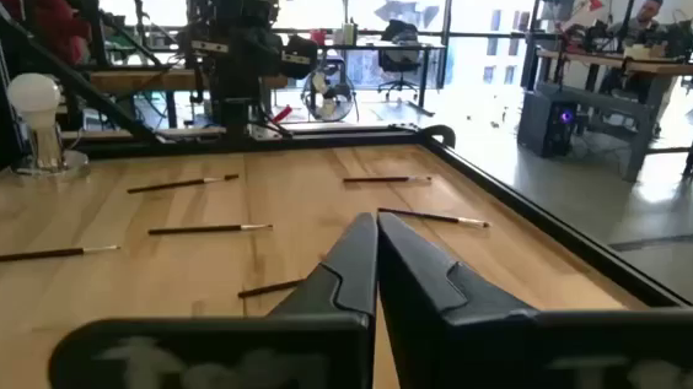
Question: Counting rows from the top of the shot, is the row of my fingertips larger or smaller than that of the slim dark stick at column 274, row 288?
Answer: Smaller

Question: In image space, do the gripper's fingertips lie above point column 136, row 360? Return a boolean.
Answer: True

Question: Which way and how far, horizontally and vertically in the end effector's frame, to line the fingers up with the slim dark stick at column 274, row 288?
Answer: Left: 76 millimeters, then down: 185 millimeters

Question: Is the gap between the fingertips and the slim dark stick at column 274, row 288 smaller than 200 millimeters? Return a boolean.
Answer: False

